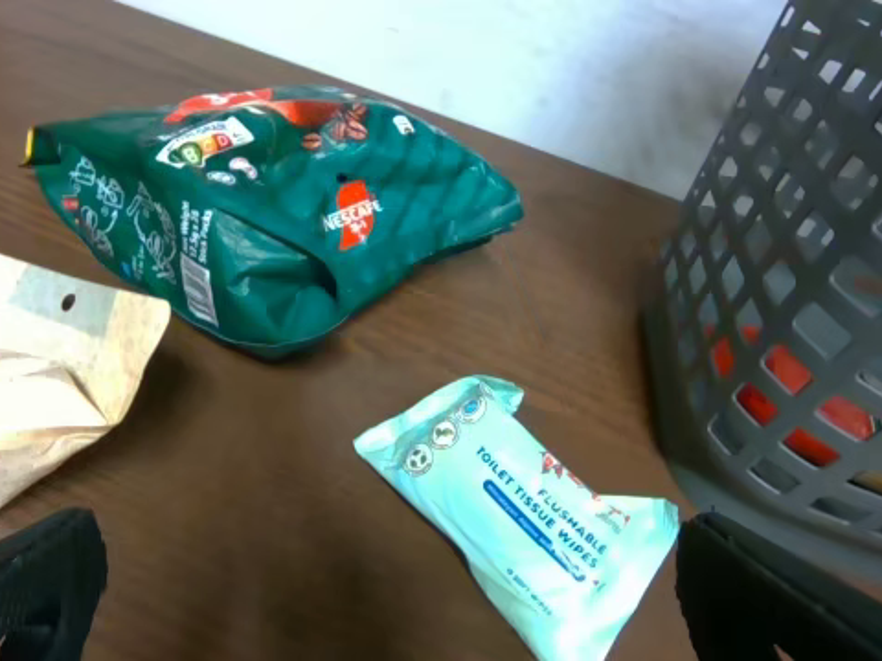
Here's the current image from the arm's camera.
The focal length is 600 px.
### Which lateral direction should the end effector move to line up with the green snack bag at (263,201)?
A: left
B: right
A

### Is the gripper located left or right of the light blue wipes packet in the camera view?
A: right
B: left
B

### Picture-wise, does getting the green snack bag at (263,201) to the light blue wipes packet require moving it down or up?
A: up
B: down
B

